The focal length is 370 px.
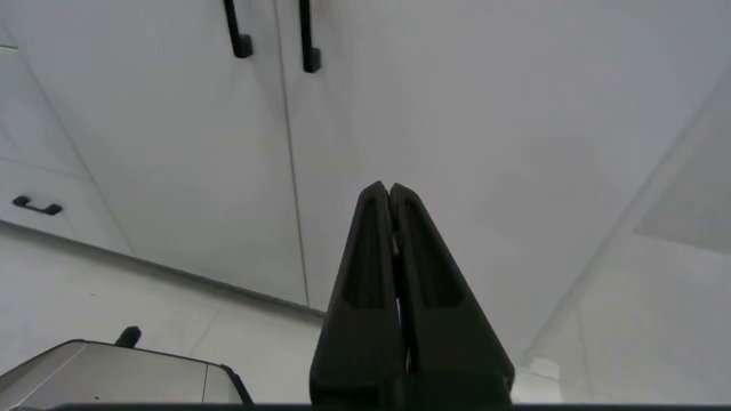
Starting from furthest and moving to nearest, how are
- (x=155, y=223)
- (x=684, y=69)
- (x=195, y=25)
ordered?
(x=155, y=223) > (x=195, y=25) > (x=684, y=69)

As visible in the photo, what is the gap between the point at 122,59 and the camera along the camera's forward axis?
452mm

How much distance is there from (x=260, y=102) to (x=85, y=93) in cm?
27.2

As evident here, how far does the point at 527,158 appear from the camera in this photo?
376mm

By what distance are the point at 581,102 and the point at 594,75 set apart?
24mm

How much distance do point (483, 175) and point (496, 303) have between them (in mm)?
220

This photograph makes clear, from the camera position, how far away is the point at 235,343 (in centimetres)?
75.8

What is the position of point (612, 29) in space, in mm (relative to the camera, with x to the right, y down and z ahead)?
(192, -141, 291)

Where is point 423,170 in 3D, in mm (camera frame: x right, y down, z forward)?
(63, -42, 421)

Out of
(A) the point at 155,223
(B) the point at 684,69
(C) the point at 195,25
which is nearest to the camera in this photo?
(B) the point at 684,69

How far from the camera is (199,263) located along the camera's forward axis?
0.717m

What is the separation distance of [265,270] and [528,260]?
1.432 feet

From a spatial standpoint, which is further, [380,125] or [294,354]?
[294,354]

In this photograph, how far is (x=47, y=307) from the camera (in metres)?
0.803

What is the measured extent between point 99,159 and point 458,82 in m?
0.571

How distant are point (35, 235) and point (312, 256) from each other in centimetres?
84.2

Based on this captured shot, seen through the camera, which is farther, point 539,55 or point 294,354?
point 294,354

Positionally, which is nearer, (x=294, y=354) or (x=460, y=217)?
(x=460, y=217)

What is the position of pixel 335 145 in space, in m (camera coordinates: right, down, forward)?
(-0.036, -0.073, 0.436)

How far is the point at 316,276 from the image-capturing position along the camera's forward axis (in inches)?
24.54

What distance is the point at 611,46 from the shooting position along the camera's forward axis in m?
0.298

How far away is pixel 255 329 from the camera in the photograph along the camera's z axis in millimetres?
779

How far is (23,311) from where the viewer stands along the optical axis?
2.620ft
